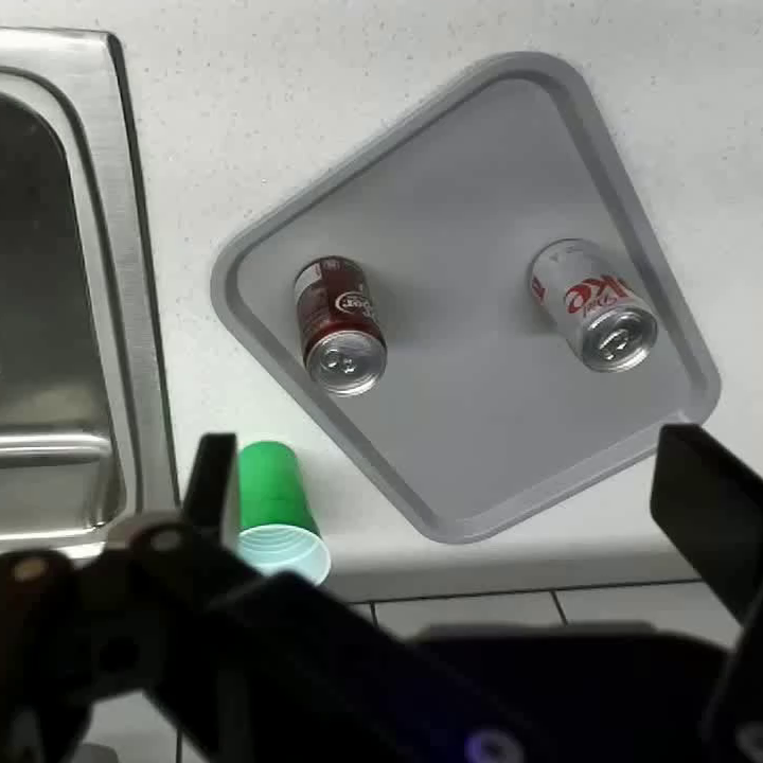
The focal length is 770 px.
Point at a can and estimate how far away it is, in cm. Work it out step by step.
Location: (603, 314)
Opposite edges: (559, 331), (623, 281)
Apparent size = sqrt((623 - 559)^2 + (331 - 281)^2) = 81 px
True size: about 5.4 cm
Depth = focal length * true size / apparent size = 770 * 5.4 / 81 = 51.3 cm
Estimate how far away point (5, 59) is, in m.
0.488
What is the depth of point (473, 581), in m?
0.837
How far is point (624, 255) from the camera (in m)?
0.613
